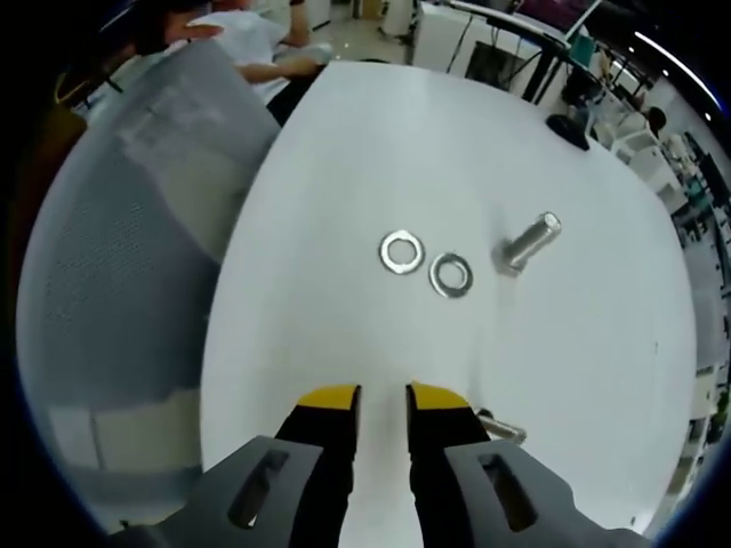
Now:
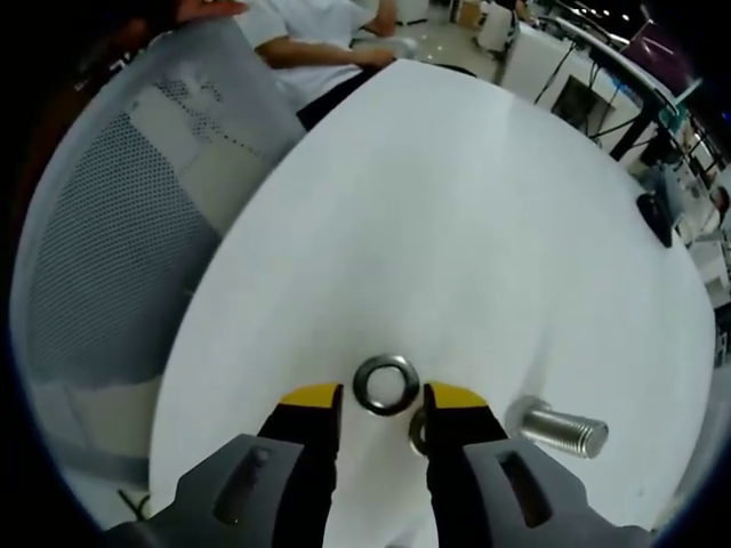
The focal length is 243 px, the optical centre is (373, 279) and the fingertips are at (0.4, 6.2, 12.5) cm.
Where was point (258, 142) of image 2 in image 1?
[243, 148]
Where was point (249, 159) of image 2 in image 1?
[232, 172]
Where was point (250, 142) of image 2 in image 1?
[234, 151]
